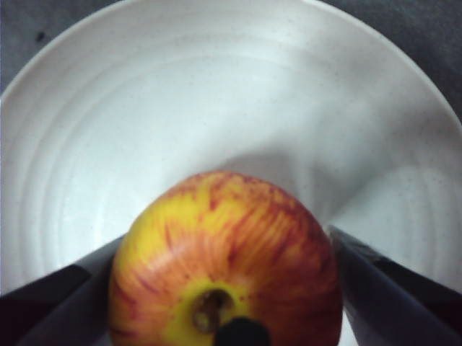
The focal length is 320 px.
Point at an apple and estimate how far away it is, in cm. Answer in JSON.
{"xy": [225, 248], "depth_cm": 8.3}
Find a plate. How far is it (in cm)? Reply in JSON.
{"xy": [156, 93], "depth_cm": 14.3}
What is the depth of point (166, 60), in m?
0.136
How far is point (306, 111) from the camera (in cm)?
13.7
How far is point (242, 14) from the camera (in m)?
0.121
